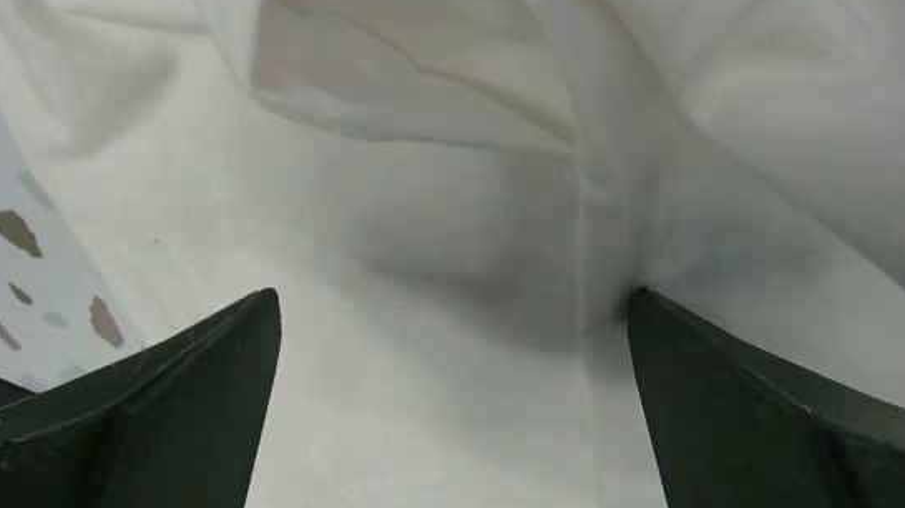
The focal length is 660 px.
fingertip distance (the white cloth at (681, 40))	0.074 m
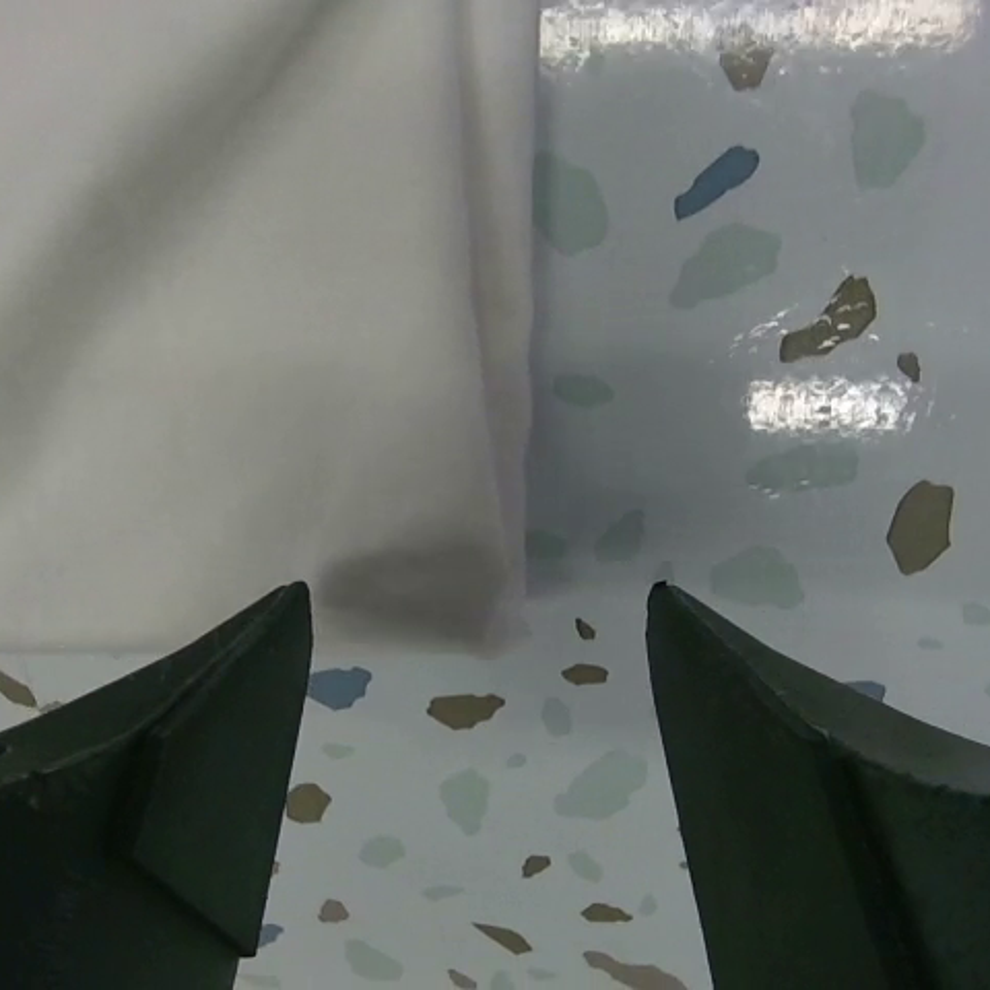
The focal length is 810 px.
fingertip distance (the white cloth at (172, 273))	0.088 m
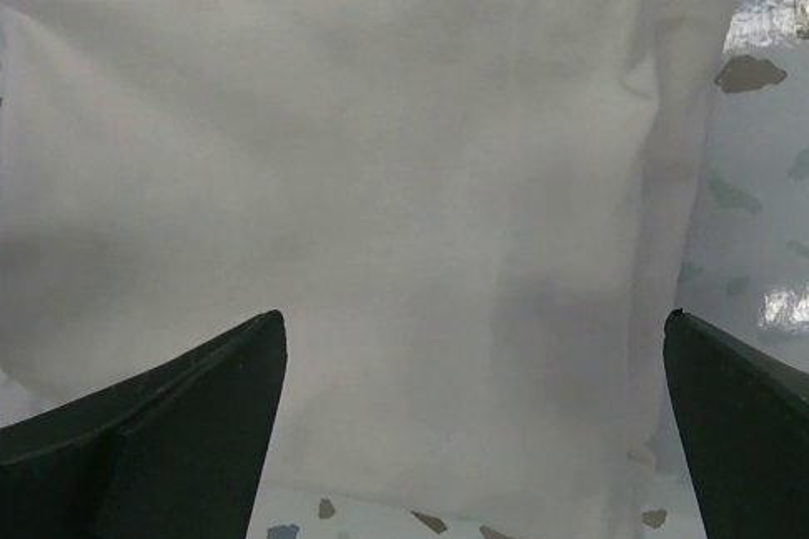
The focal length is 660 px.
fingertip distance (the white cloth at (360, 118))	0.093 m
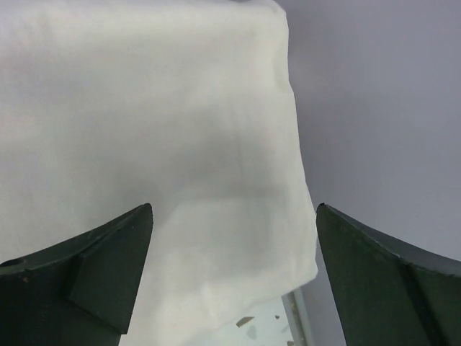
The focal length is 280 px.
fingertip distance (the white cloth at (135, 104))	0.093 m
